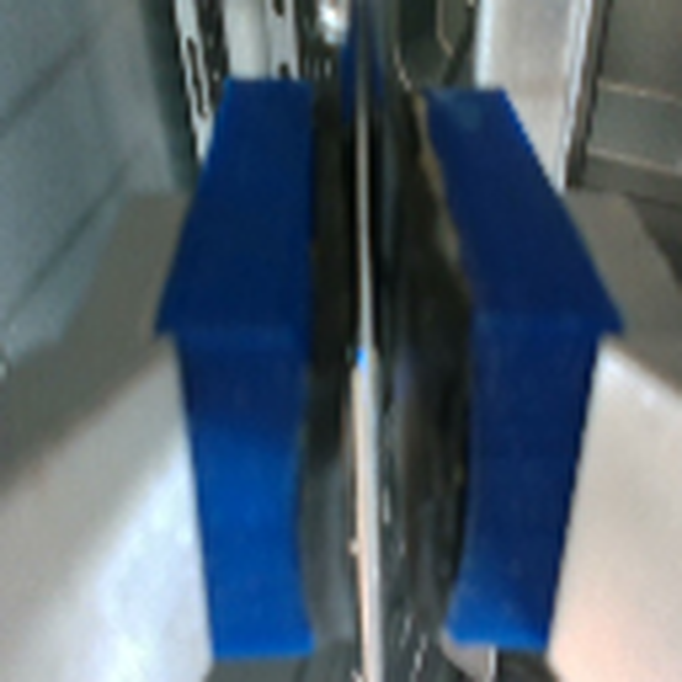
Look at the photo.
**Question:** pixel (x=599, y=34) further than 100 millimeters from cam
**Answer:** yep

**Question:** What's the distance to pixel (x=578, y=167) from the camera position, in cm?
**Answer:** 26.6 centimeters

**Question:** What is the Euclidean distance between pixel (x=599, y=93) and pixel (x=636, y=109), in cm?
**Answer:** 1.5 centimeters

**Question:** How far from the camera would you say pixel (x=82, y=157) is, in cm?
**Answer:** 14.0 centimeters

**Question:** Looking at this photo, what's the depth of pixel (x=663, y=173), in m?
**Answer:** 0.259 meters

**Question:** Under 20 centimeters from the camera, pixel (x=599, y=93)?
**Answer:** nope

